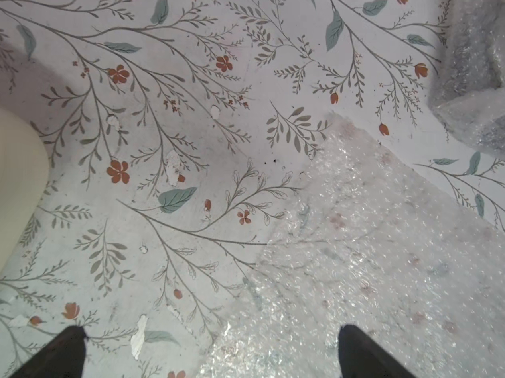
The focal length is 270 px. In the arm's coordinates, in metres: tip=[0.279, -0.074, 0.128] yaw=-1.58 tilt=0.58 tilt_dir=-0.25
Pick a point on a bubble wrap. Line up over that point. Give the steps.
Bubble wrap: pixel (389, 261)
Spot straight below the gripper: (200, 269)
Offset right in the image: about 0.168 m
Offset up in the image: about 0.002 m
Image right, in the arm's axes = (cos(yaw), sin(yaw)) = (cos(-1.58), sin(-1.58)) = (-0.009, -1.000)
Image up, in the arm's axes = (-sin(yaw), cos(yaw)) = (1.000, -0.009)
Move = offset right * image right + offset up * image up = 0.168 * (-0.009, -1.000) + 0.002 * (1.000, -0.009) = (0.000, -0.168) m
Target = tip + move = (0.279, -0.074) + (0.000, -0.168) = (0.279, -0.242) m
Length of the move = sqrt(0.000^2 + (-0.168)^2) = 0.168 m
Already lined up (within 0.02 m)? 0.168 >= 0.02, so no
